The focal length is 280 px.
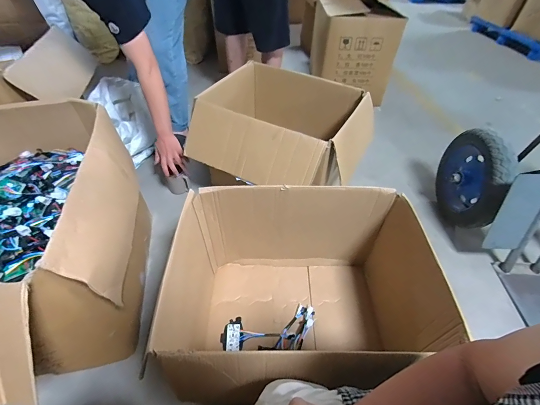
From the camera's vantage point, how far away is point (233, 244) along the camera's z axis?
0.994 metres

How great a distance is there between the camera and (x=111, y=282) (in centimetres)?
64.2

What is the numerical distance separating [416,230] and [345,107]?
0.639m

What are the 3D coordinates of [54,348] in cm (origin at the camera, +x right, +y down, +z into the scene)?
(-48.5, 33.0, 64.4)

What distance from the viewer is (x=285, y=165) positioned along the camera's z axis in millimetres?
953

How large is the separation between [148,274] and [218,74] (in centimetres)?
159.0

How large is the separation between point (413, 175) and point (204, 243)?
1.112 meters

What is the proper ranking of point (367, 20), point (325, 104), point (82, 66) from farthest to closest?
point (367, 20), point (82, 66), point (325, 104)

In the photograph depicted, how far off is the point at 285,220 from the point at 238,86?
2.371 feet

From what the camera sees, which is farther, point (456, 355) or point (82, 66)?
point (82, 66)

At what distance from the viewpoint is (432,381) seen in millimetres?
344

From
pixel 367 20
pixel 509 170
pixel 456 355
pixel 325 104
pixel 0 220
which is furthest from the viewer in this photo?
pixel 367 20

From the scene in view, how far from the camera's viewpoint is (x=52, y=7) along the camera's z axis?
189.3 centimetres

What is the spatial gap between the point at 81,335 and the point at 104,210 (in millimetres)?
310

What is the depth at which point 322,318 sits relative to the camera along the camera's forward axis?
0.917m

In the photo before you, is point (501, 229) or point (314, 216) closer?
point (314, 216)

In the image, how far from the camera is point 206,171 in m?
1.244

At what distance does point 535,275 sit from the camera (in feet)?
3.370

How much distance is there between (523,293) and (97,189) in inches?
54.84

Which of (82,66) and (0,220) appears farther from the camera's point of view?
(82,66)

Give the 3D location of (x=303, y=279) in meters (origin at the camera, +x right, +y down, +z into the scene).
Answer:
(0.122, 0.278, 1.009)

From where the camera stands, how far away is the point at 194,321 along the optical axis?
0.814m

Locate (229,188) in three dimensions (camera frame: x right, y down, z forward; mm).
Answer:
(-111, -36, 787)
